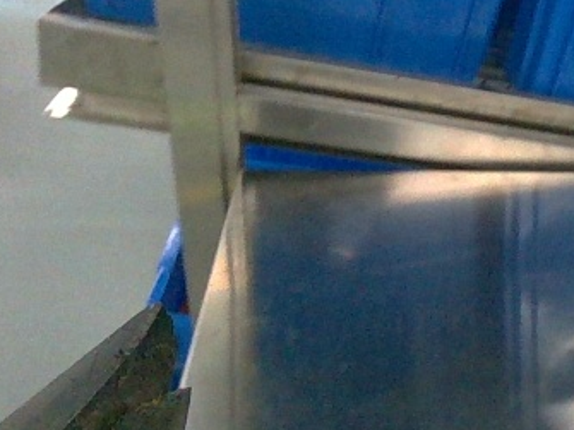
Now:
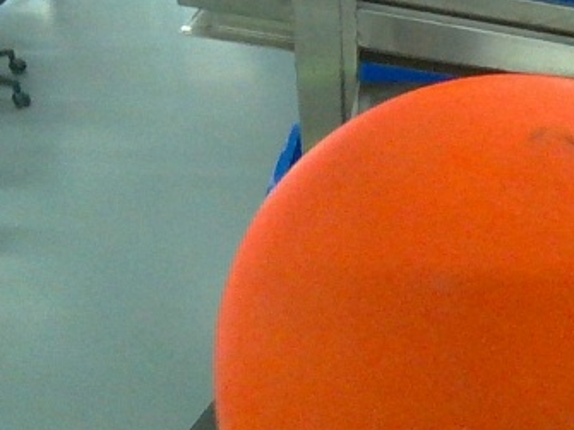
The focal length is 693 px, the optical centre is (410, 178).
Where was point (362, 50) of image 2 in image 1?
[245, 135]
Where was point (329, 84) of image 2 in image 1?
[209, 174]
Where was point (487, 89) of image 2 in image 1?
moved
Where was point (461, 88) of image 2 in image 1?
moved
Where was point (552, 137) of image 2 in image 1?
moved
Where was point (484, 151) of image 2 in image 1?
moved
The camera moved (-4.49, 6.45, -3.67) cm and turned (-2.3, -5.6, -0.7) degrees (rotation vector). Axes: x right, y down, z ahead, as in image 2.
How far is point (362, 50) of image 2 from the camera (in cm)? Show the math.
Match in image 1: (245, 135)
Lens distortion: small
With the camera's turn undone = (245, 135) rotated by (2.3, 5.6, 0.7) degrees = (315, 106)
Parallax in y = 106 - 50 = 56 px
Pixels from centre = 106 - 178 = -72 px
Depth = (focal length * move down - pixels from centre * move ahead) / parallax = (693 * 6.45 - (-72) * (-3.67)) / 56 = (4469.85 - 264.24) / 56 = 4205.61 / 56 = 75.1 cm
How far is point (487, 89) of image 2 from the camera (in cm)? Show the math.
Match in image 1: it moved, so can't triangulate
Estimated depth ~ 8.3 cm
